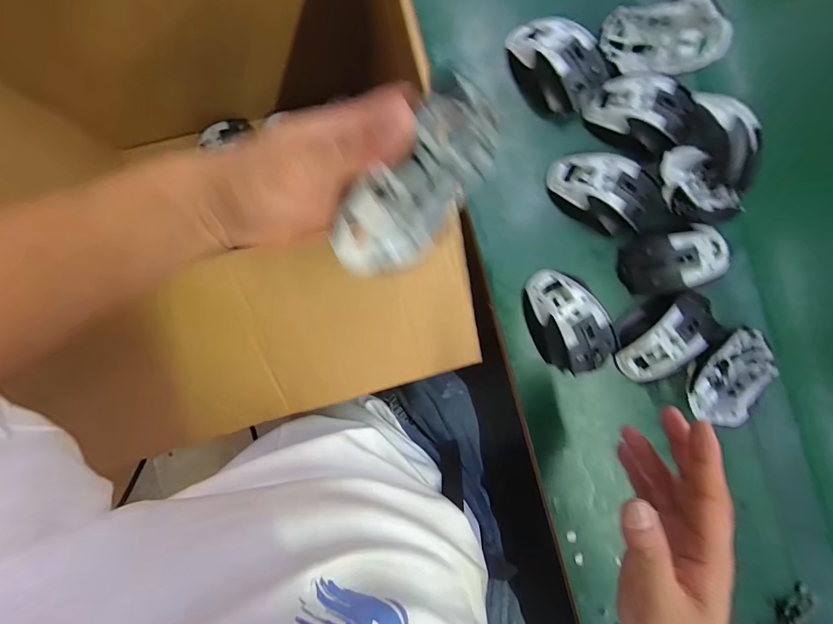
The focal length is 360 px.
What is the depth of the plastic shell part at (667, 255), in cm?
39.3
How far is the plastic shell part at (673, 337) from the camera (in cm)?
39.1
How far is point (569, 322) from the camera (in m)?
0.369
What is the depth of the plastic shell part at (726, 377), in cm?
38.2
